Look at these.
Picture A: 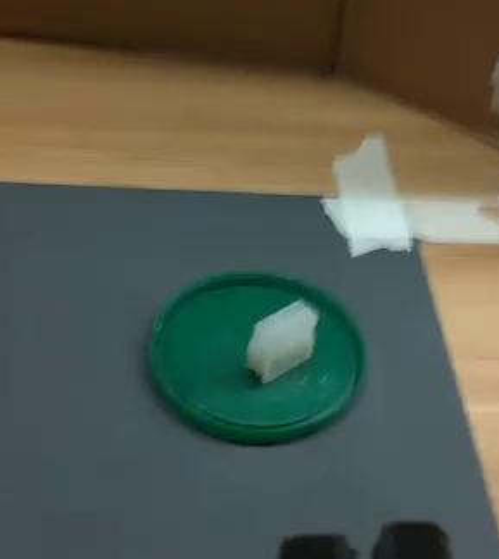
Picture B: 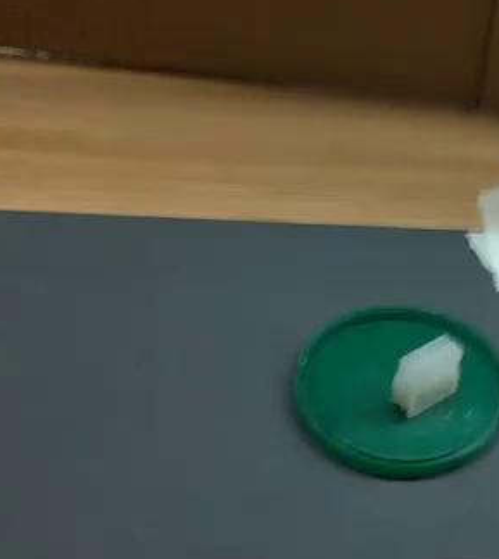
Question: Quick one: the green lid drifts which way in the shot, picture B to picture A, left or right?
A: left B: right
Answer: A

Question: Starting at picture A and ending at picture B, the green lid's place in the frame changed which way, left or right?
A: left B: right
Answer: B

